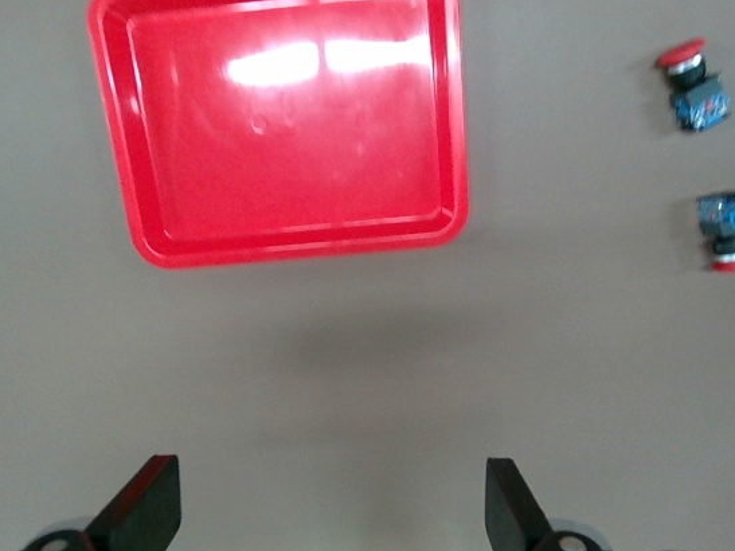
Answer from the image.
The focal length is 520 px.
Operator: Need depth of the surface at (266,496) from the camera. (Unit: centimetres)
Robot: 61.3
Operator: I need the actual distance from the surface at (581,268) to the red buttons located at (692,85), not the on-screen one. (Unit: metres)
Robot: 0.197
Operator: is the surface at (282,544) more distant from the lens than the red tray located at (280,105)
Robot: yes
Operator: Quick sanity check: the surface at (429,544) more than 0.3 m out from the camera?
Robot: yes
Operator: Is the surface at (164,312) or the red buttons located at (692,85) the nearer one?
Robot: red buttons located at (692,85)
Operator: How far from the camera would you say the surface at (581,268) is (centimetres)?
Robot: 54.3
